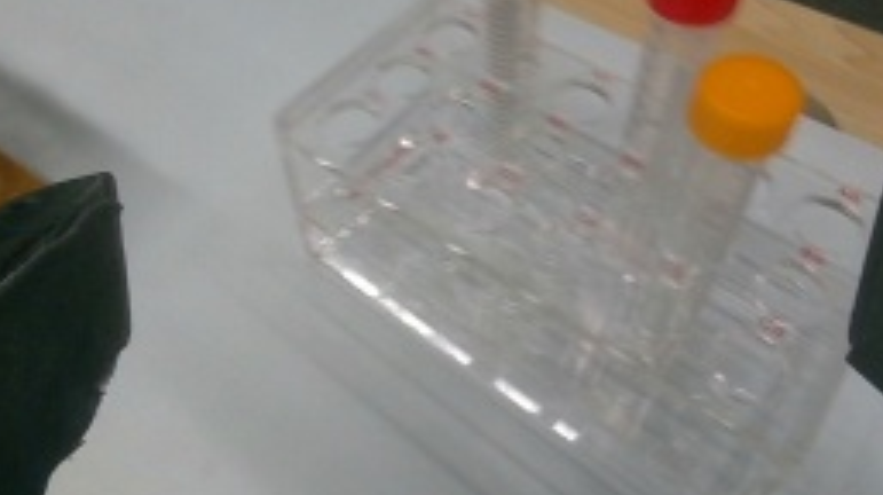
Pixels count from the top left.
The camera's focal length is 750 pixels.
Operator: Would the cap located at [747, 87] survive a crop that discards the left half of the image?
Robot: yes
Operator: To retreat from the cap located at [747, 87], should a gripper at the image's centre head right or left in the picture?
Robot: left
